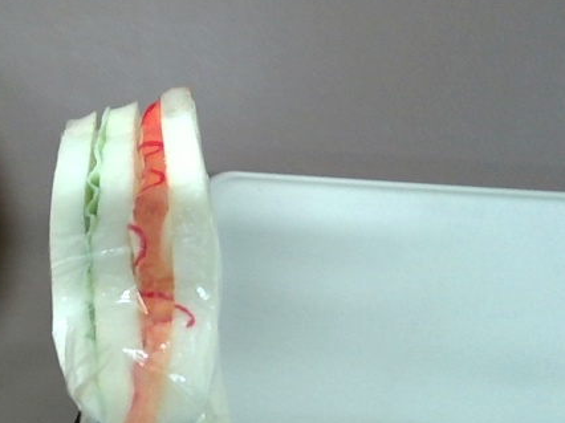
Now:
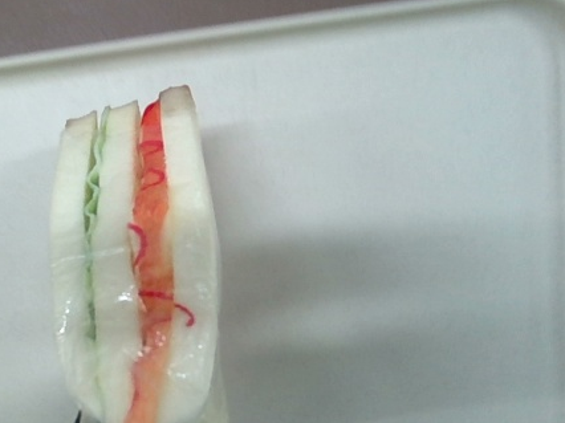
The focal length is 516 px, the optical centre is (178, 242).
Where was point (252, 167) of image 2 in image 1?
[468, 259]
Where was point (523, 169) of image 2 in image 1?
out of view
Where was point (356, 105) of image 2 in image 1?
[534, 236]
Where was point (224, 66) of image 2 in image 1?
[469, 201]
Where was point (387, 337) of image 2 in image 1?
[514, 365]
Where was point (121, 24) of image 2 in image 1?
[419, 166]
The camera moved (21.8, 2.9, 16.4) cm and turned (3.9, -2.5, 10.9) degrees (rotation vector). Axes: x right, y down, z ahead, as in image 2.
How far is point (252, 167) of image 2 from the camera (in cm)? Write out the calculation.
Same point in image 1: (468, 259)
Lens distortion: small
Without the rotation = (468, 259) rotated by (-3.9, 2.5, -10.9) degrees = (500, 236)
Parallax in x = 500 − 252 = 248 px
Pixels from centre = 500 − 178 = 322 px
Depth = (focal length × move right − pixels from centre × move ahead) / parallax = (516 × 21.8 − 322 × 16.4) / 248 = (11248.8 − 5280.8) / 248 = 5968 / 248 = 24.1 cm
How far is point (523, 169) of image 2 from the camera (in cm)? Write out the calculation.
Same point in image 1: out of view, so can't triangulate
Depth by eye ≈ 23.5 cm
